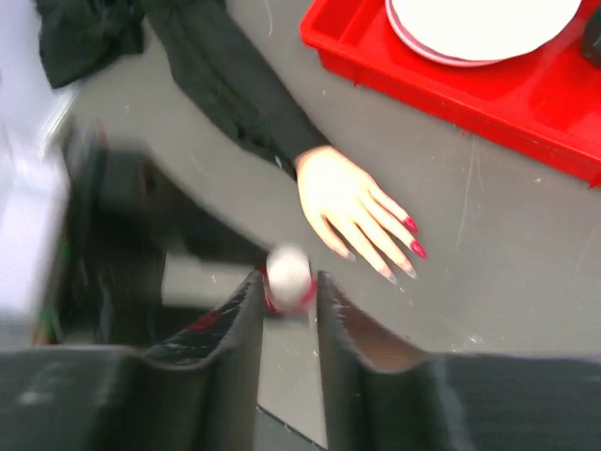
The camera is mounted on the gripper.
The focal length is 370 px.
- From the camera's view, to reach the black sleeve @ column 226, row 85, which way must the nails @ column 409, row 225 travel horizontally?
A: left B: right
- A: left
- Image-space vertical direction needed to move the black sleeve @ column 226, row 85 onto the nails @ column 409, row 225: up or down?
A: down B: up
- A: down
